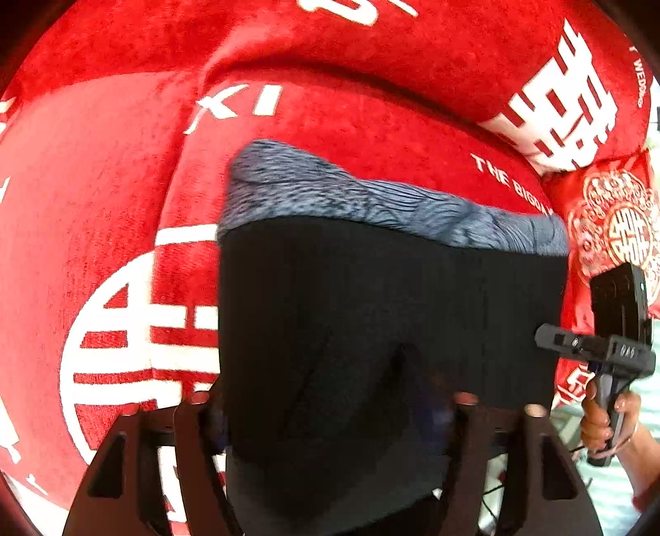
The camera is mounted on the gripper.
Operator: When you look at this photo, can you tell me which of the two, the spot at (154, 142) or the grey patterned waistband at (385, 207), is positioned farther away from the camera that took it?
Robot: The spot at (154, 142) is further.
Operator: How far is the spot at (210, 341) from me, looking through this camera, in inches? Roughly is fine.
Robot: Around 6 inches.
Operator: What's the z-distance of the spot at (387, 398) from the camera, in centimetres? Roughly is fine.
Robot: I'd say 10 centimetres.
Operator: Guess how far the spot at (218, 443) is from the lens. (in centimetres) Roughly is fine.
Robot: Around 7 centimetres.
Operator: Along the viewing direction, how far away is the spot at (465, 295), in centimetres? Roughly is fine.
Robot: It's roughly 13 centimetres from the lens.
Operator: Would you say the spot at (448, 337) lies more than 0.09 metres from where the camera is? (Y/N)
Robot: Y
